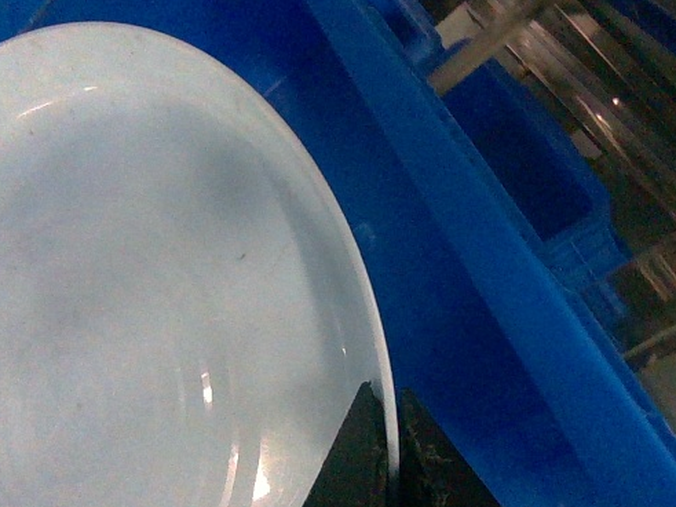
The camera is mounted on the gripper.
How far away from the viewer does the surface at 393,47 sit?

around 193 mm

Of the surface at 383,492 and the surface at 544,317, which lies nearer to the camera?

the surface at 383,492

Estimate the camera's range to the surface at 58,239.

around 145 mm

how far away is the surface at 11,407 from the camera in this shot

around 141 mm

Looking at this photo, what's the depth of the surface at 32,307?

around 145 mm

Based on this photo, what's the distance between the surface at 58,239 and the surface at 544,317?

around 126 mm

